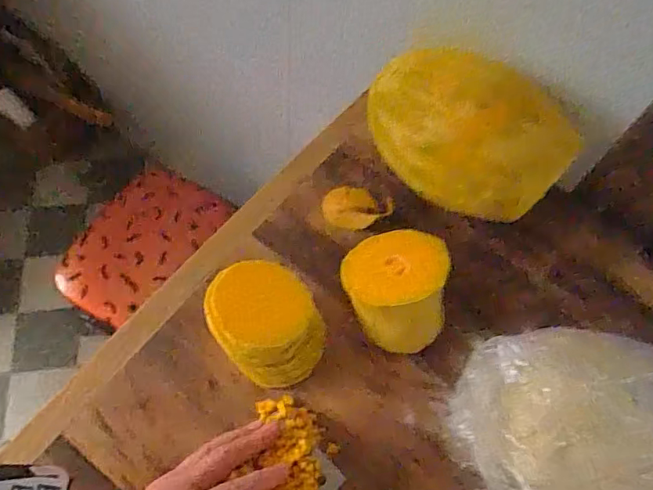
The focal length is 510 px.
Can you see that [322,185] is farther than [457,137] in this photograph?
Yes

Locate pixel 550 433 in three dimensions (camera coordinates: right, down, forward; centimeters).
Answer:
(17.2, 14.5, 39.5)

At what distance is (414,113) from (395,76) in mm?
49

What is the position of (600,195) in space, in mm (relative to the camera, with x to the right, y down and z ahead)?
(302, -55, 567)

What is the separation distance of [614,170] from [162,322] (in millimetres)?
502

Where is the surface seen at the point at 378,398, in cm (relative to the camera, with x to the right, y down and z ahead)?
(4.7, 13.8, 46.5)

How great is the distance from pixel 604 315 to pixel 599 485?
0.664ft

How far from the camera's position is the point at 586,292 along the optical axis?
0.54 meters

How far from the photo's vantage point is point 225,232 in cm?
52.3

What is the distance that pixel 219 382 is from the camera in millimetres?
461

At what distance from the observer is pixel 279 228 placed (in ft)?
1.74

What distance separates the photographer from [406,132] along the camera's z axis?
0.47 m

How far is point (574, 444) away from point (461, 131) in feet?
0.88

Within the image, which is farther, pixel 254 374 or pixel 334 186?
pixel 334 186

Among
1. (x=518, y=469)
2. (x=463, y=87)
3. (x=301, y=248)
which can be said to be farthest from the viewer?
(x=301, y=248)

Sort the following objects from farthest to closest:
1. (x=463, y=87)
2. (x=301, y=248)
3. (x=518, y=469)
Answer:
(x=301, y=248) > (x=463, y=87) > (x=518, y=469)

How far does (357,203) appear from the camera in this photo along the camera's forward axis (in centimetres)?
54.2

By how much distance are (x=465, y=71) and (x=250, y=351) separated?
299 mm

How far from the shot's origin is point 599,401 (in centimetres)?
38.9

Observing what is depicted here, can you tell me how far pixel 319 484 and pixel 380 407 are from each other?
0.308ft

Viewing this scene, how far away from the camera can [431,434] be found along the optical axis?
45.1cm

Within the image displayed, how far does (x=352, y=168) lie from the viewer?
1.837 ft
